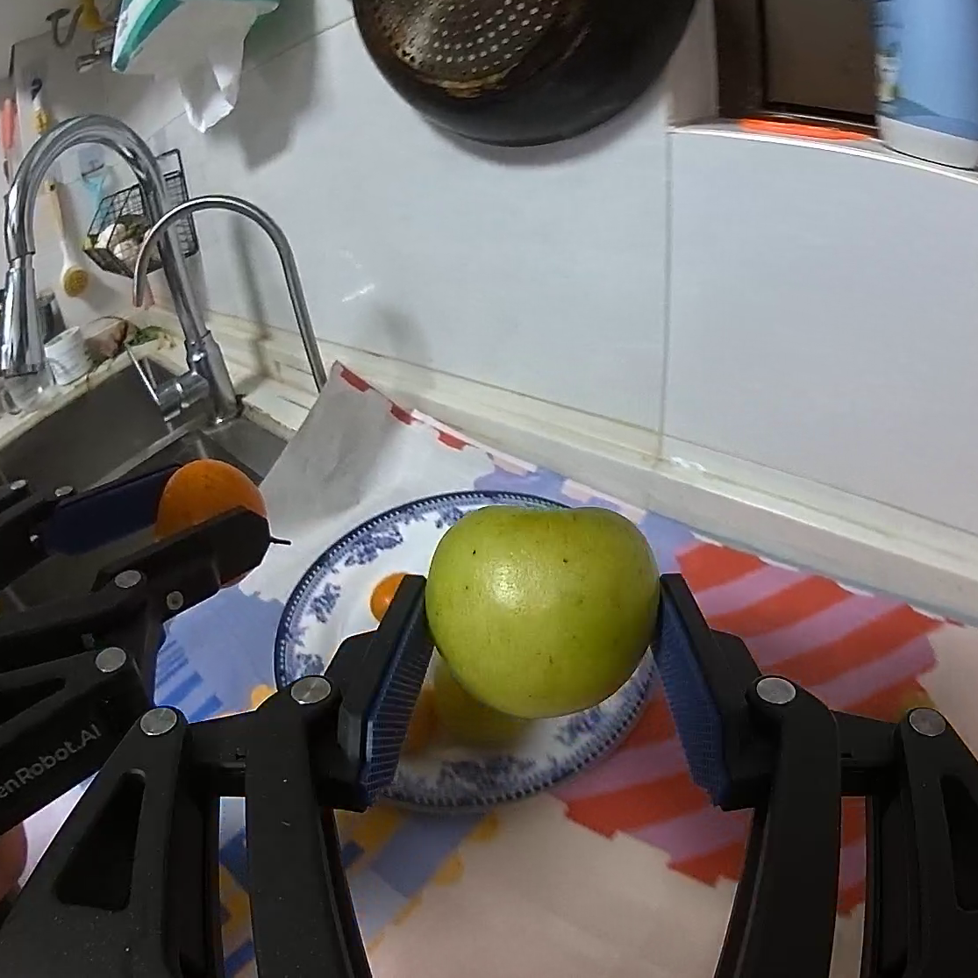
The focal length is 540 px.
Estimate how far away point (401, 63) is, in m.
0.25
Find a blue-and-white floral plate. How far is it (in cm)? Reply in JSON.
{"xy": [326, 607], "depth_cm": 30.1}
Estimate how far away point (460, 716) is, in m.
0.21
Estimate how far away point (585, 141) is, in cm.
26.1
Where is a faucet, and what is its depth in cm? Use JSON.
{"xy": [195, 389], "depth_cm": 51.3}
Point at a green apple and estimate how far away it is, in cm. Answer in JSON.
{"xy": [541, 603], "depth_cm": 9.6}
